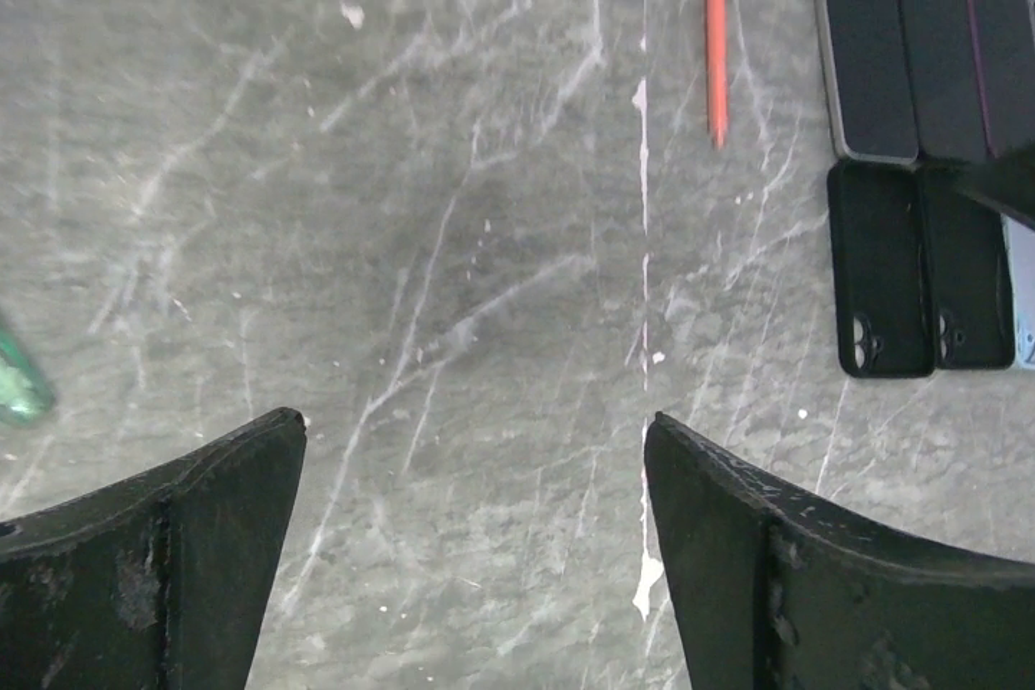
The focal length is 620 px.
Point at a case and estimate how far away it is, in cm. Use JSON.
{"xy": [883, 315], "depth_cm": 42.7}
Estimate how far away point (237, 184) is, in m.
0.312
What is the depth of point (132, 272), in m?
0.294
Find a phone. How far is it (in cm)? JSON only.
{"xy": [874, 135], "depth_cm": 43.2}
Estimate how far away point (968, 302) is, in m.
0.451
